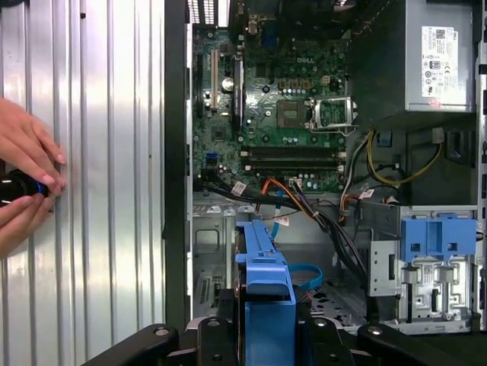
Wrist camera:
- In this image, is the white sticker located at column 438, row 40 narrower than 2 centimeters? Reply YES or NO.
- NO
